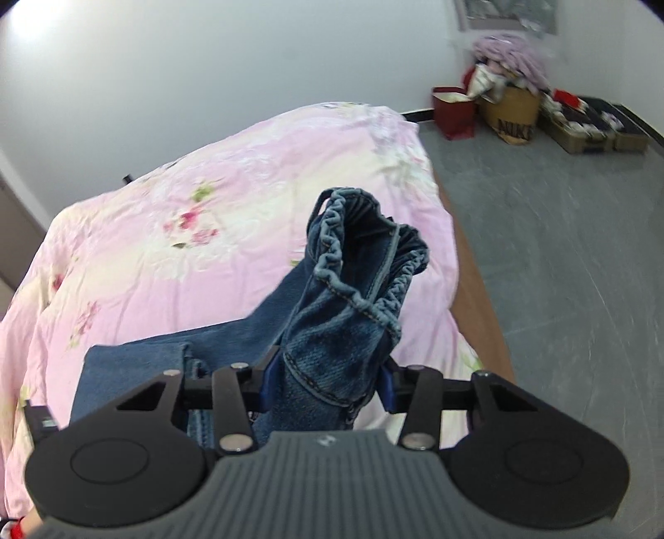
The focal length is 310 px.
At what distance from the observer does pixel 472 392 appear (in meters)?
0.080

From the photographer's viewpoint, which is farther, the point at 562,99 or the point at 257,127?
the point at 562,99

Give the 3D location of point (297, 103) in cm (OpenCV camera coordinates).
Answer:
(-20.2, -103.0, 159.3)

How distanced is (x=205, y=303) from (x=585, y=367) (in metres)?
1.015

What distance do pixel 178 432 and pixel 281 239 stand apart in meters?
0.410

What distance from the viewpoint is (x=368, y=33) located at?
1.303 metres

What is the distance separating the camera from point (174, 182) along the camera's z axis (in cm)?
72.1

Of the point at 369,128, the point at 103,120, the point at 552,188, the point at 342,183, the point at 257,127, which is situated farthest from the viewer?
the point at 103,120

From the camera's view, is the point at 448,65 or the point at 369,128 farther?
the point at 448,65

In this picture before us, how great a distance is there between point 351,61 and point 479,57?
29.05 inches

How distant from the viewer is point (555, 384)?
694mm

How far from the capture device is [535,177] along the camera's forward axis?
121.9 centimetres

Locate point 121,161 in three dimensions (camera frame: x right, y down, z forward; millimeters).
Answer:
(-1413, -800, 1623)

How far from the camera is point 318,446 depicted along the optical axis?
0.184ft

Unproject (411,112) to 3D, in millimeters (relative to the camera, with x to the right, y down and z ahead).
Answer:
(496, -1056, 1708)

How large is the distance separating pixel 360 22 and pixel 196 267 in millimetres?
1623

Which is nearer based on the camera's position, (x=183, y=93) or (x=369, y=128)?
(x=369, y=128)

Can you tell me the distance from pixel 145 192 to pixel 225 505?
938 millimetres

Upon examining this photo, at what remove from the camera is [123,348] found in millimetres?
385

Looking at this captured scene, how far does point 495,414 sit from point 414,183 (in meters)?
0.446

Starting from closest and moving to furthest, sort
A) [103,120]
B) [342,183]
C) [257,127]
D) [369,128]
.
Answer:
[342,183] → [369,128] → [257,127] → [103,120]

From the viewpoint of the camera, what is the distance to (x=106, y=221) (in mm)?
759

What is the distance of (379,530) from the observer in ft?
0.115
